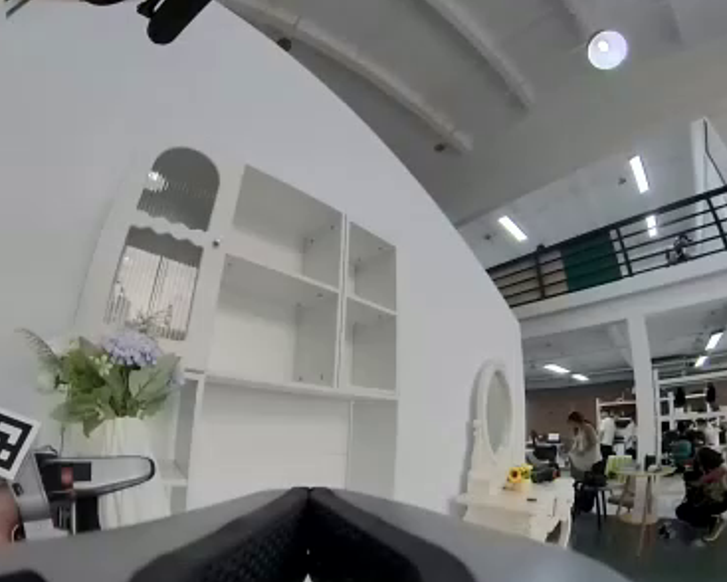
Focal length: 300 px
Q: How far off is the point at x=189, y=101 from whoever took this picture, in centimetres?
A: Approximately 98.5 centimetres.
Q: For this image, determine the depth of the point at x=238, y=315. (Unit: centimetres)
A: Around 95.5 centimetres.
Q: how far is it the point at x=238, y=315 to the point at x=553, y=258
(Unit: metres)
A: About 4.535 metres apart.
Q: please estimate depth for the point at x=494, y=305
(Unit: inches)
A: 93.2 inches or so.
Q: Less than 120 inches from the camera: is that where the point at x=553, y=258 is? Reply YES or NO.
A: NO.
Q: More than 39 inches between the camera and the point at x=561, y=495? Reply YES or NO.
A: YES.
